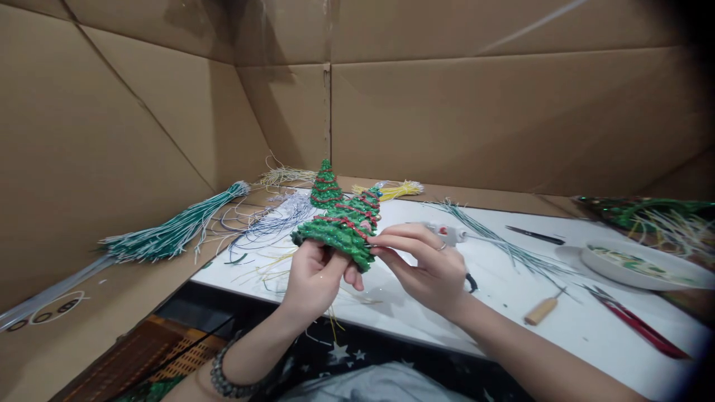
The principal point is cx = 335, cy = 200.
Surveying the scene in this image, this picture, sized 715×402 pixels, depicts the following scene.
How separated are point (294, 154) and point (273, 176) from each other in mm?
156

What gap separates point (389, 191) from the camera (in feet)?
1.79

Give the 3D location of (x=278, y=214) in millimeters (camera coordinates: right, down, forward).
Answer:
(-146, 47, 455)

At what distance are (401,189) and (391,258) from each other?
1.381 feet

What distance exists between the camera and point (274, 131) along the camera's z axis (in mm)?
674

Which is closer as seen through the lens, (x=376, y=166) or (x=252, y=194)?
(x=252, y=194)

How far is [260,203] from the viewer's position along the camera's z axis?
0.51 meters

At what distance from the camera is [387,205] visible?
52.8 centimetres

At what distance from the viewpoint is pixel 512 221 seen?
0.46 m

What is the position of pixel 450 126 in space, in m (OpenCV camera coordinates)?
(0.392, -0.336, 0.603)

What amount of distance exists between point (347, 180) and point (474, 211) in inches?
16.89

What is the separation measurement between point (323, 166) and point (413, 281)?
0.36 metres

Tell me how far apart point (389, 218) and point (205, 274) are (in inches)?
16.26

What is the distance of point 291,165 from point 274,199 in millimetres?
305

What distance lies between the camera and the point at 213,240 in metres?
0.36

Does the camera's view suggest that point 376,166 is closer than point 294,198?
No

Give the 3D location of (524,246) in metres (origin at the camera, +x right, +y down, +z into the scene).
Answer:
(0.396, 0.126, 0.370)

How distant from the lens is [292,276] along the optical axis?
173 millimetres

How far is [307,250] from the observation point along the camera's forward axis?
17.7cm

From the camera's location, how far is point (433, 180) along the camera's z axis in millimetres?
711
